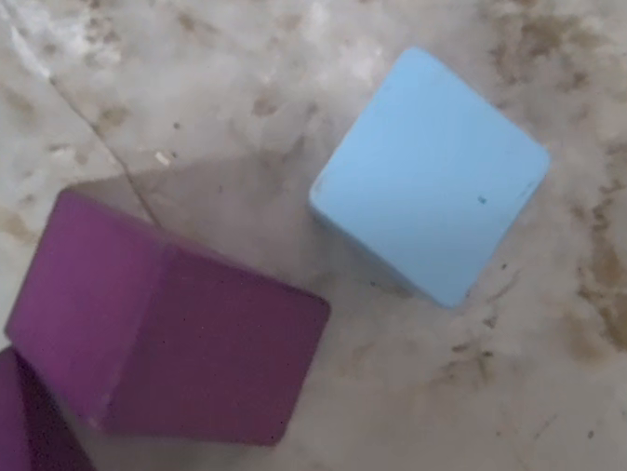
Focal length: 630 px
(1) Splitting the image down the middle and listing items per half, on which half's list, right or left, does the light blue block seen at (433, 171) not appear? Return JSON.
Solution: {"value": "left"}
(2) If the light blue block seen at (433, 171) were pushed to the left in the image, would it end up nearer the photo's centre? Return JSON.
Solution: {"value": "yes"}
